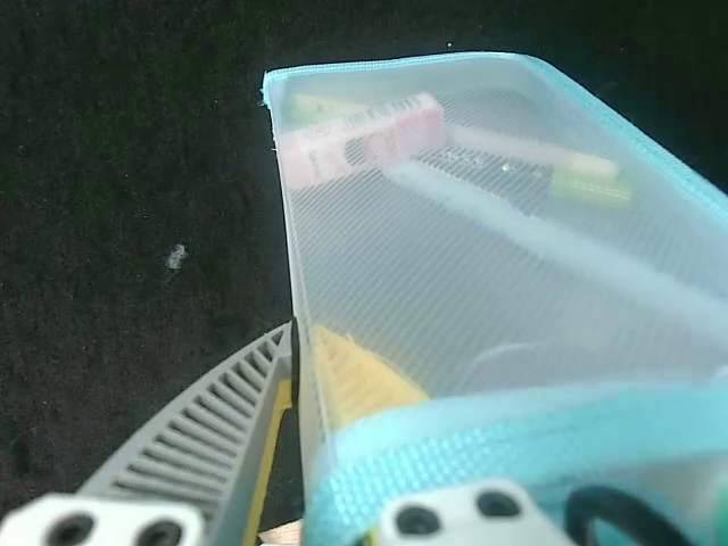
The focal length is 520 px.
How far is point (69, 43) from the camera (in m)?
0.223
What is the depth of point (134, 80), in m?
0.226
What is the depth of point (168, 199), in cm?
23.2
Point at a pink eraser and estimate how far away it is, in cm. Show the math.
Location: (382, 135)
Endpoints: (278, 163), (442, 119)
Span in pixels = √((442 - 278)² + (163 - 119)²) = 170 px
Actual span ≈ 7.2 cm
Depth = focal length · actual span / span in pixels = 520 · 7.2 / 170 = 22.0 cm
